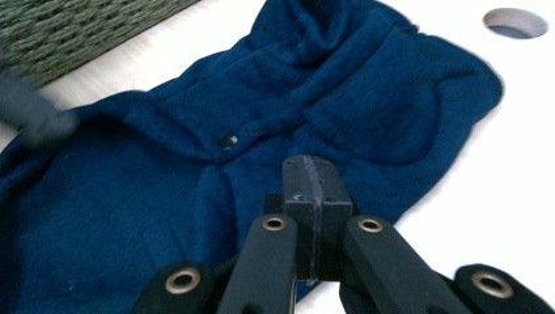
Would you say the spot at pixel (534, 283) or the spot at pixel (101, 114) is farther from the camera?
Answer: the spot at pixel (101, 114)
What's the distance to the spot at pixel (89, 93) from the camera position?
Answer: 26.7 cm
Check which of the spot at pixel (172, 76) and the spot at pixel (159, 153) is farther from the camera.
Answer: the spot at pixel (172, 76)
Give the depth of the spot at pixel (182, 270) relative to the camera.
Answer: 6.1 cm
How long would a straight line from the spot at pixel (101, 114) to the spot at pixel (173, 118) be?
Answer: 5.2 cm
depth from camera for the spot at pixel (173, 118)
Answer: 21.2 cm
